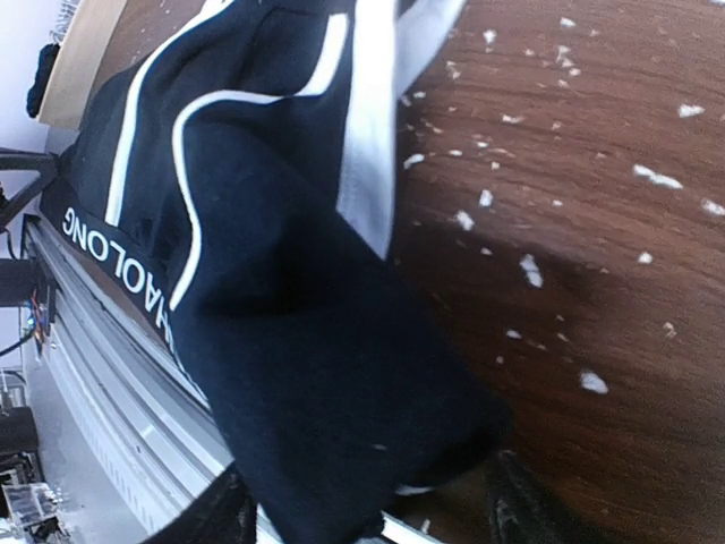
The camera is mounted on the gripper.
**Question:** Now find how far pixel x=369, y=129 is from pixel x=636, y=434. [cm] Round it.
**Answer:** 11

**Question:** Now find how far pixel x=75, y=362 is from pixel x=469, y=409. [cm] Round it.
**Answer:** 36

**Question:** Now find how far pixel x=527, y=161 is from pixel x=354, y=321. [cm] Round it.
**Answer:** 6

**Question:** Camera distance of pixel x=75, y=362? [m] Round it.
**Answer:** 0.28

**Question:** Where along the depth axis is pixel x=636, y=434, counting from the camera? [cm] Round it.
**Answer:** 7

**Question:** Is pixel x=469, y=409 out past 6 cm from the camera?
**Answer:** yes

